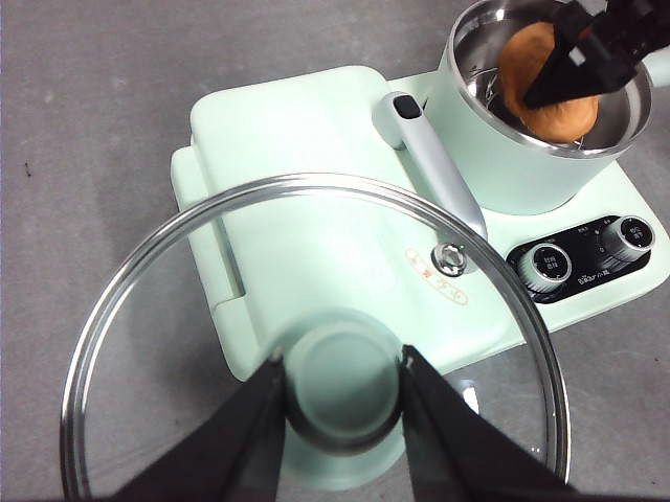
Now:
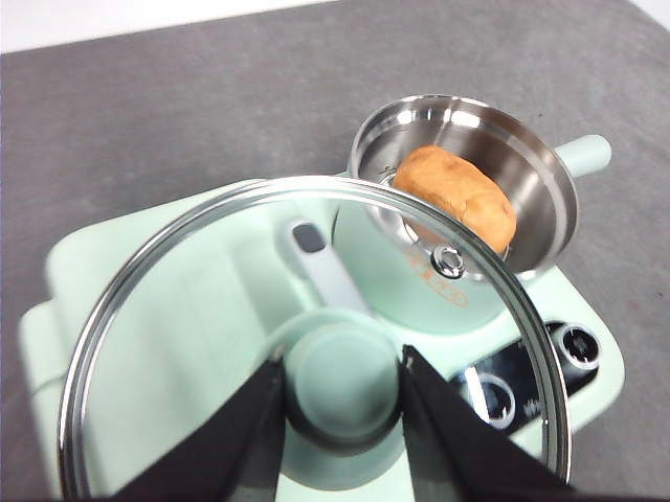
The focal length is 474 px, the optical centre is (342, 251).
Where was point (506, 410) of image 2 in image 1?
[562, 272]
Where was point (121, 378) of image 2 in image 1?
[252, 206]
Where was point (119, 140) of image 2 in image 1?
[231, 36]
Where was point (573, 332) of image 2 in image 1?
[630, 220]
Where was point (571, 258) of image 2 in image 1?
[637, 174]
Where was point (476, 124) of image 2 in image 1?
hidden
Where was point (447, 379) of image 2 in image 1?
[512, 249]
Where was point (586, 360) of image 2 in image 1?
[640, 246]
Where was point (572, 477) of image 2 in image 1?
[612, 352]
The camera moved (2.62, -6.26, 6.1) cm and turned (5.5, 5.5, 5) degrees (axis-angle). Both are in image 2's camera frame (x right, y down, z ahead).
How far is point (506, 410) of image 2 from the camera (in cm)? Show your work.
In image 1: (562, 272)
Lens distortion: small
Corrected for the turn = (562, 272) rotated by (-5.5, -5.5, -5) degrees = (513, 299)
Parallax in y = 299 - 410 = -111 px
Pixels from centre = 299 - 251 = 48 px
Depth = (focal length · move down - pixels from centre · move ahead) / parallax = (474 · (-6.26) - 48 · 6.1) / (-111) = (-2967.24 - 292.8) / (-111) = -3260.04 / (-111) = 29.4 cm
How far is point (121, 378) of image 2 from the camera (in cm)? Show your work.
In image 1: (252, 206)
Lens distortion: small
Corrected for the turn = (252, 206) rotated by (-5.5, -5.5, -5) degrees = (203, 261)
Parallax in y = 261 - 378 = -117 px
Pixels from centre = 261 - 251 = 10 px
Depth = (focal length · move down - pixels from centre · move ahead) / parallax = (474 · (-6.26) - 10 · 6.1) / (-117) = (-2967.24 - 61) / (-117) = -3028.24 / (-117) = 25.9 cm
